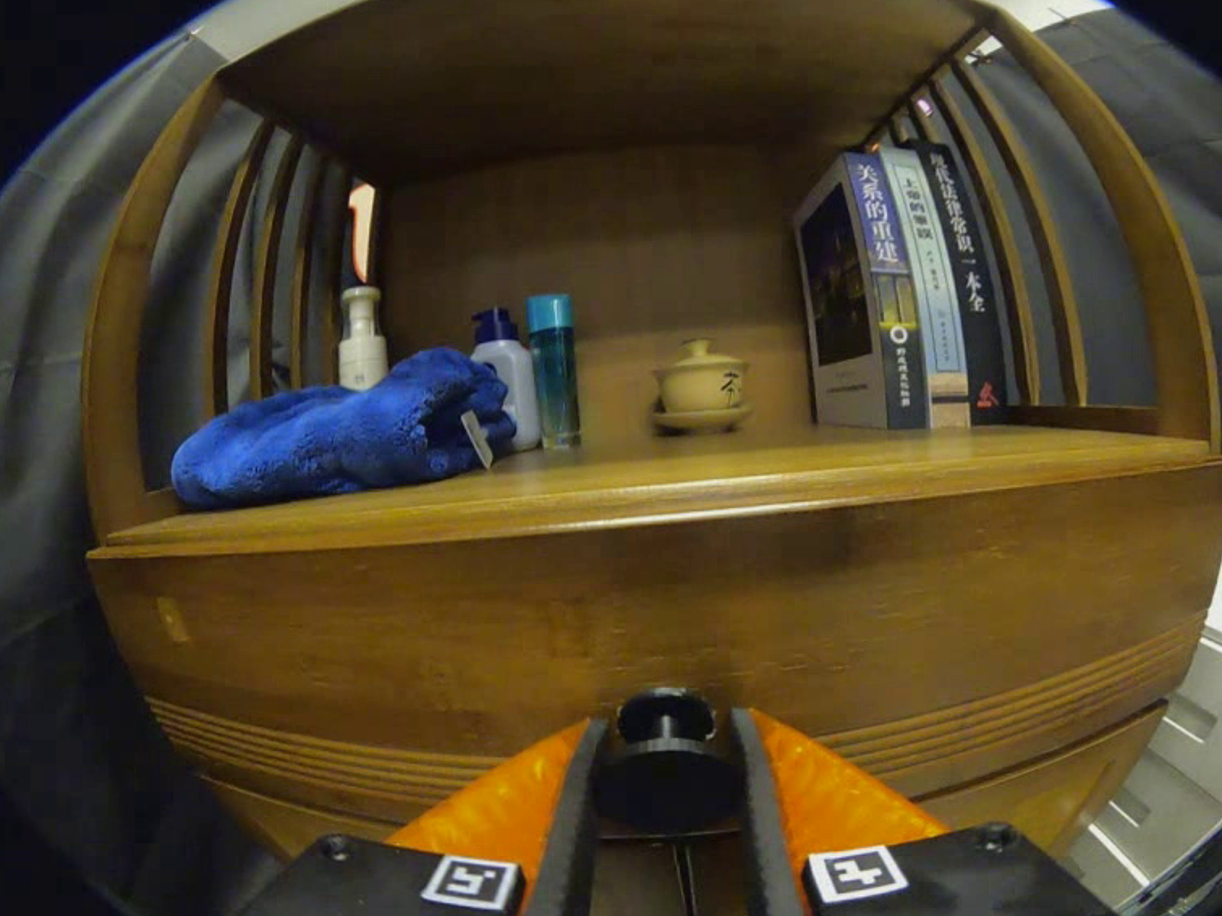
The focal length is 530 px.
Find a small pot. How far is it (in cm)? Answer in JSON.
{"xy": [706, 377], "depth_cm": 42.7}
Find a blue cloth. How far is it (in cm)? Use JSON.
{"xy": [309, 442], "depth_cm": 20.6}
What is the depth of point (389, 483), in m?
0.23
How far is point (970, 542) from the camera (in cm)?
15.9
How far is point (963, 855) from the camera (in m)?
0.06
